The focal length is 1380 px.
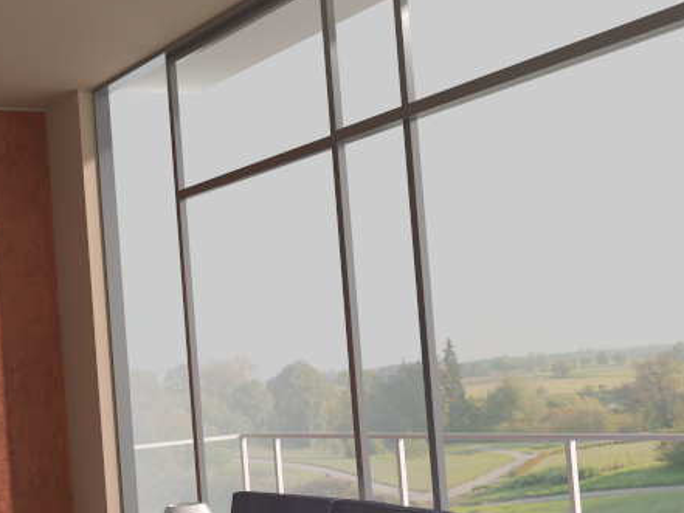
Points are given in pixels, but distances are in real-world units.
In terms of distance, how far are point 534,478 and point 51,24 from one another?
61.8ft

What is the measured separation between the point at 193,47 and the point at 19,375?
2482 millimetres

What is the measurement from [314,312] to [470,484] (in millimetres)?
4190

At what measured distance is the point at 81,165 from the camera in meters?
8.06

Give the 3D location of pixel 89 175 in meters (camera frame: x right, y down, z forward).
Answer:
(-1.45, -0.46, 8.05)

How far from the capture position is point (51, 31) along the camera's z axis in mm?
6744

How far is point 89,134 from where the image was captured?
808 centimetres

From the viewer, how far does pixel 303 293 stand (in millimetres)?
25043

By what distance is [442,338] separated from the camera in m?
24.6

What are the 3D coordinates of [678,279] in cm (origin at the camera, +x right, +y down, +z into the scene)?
(593, 41, 2394)

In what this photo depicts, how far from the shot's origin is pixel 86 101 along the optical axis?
809 cm

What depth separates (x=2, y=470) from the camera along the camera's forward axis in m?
8.20

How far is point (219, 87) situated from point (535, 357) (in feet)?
24.9

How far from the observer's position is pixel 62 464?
8.38 metres

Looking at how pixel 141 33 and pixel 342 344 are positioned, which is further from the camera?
pixel 342 344

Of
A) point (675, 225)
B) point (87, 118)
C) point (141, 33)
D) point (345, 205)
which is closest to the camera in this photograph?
point (345, 205)

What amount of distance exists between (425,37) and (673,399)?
7.85 m

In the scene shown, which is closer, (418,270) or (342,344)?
(418,270)

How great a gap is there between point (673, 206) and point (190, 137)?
8.88 meters

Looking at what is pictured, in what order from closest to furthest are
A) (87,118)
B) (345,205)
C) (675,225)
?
(345,205), (87,118), (675,225)

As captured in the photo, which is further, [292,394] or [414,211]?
[292,394]

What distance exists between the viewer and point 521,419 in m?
24.2

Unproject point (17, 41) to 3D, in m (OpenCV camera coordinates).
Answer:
(-1.58, -1.05, 6.88)
